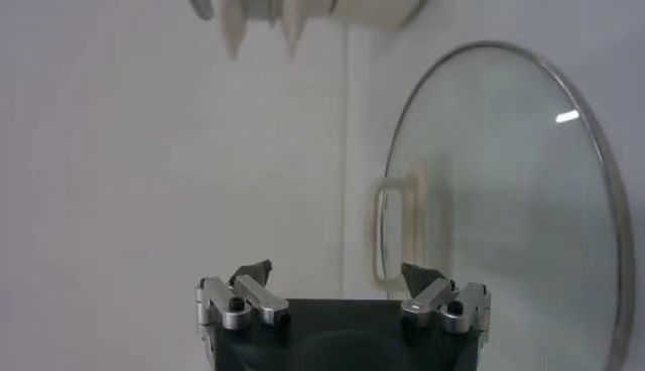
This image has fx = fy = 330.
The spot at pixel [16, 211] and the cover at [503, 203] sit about 70.8 cm from each other.
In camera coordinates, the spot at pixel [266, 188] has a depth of 60.6 cm.
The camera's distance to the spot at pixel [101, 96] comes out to 56.7 cm.
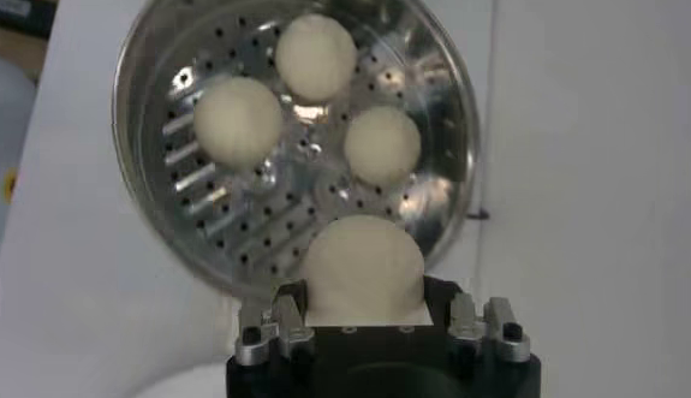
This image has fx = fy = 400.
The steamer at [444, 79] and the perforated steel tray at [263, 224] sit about 20.9 cm from each other.
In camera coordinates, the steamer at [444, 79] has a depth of 36.0 cm.
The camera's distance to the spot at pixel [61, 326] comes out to 42.5 cm.
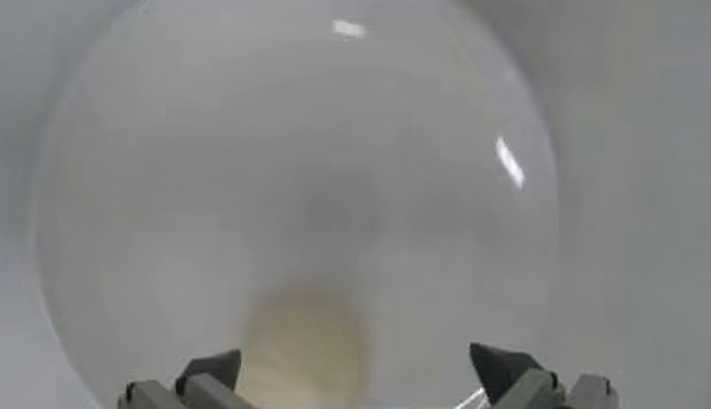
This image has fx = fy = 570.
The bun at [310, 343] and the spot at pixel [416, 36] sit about 19.7 cm from each other.
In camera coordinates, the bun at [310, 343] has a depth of 34.7 cm.
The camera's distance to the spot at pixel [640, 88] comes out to 40.6 cm.
